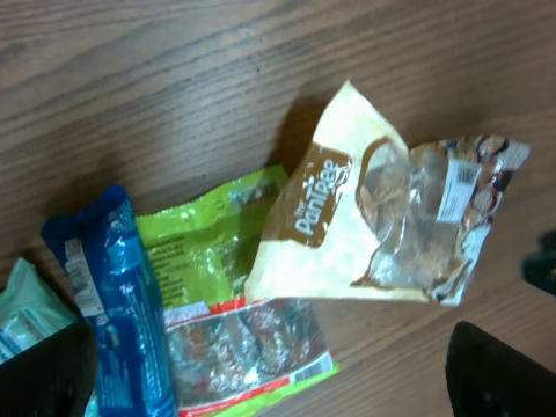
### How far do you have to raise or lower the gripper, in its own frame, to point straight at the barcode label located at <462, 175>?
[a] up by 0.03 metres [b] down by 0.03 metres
[b]

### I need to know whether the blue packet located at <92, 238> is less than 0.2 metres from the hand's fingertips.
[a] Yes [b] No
[a]

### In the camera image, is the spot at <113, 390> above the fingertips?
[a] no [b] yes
[a]

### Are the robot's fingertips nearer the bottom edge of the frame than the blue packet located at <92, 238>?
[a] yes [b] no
[a]

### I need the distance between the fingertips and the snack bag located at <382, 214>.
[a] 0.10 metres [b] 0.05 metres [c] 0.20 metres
[c]

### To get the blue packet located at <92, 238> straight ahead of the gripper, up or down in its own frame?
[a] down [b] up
[a]

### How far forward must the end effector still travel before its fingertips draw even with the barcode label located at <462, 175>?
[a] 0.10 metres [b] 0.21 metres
[b]

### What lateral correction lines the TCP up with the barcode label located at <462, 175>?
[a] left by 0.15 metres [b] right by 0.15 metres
[b]

